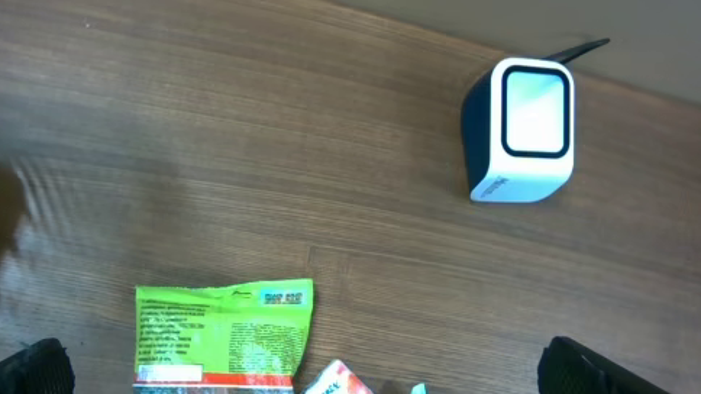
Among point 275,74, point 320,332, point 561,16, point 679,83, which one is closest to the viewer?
point 320,332

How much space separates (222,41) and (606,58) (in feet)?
1.44

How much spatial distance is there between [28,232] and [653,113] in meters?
0.69

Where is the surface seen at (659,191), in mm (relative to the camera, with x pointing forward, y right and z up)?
(564, 349, 6)

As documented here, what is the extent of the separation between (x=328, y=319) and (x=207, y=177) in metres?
0.17

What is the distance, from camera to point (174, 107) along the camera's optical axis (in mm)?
437

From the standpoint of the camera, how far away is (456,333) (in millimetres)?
438

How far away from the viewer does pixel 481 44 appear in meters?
0.57

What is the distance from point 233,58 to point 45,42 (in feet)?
0.59

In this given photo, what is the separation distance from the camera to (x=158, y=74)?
1.458 feet

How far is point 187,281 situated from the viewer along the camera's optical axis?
15.27 inches

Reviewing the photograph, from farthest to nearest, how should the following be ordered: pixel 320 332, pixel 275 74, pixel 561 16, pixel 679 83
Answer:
pixel 679 83, pixel 561 16, pixel 275 74, pixel 320 332

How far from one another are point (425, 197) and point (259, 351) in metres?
0.22

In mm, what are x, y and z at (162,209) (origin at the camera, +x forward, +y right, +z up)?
(402, -166, -11)

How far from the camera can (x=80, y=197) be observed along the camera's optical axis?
1.266ft

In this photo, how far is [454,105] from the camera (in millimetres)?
528

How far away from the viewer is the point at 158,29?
46.1 centimetres

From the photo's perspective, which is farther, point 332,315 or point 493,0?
point 493,0

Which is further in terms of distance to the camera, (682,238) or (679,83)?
(679,83)

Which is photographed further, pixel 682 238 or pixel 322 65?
pixel 682 238

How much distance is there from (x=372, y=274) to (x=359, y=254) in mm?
22

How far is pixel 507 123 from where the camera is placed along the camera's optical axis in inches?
17.43

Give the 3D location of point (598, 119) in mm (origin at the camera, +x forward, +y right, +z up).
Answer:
(578, 290, 91)
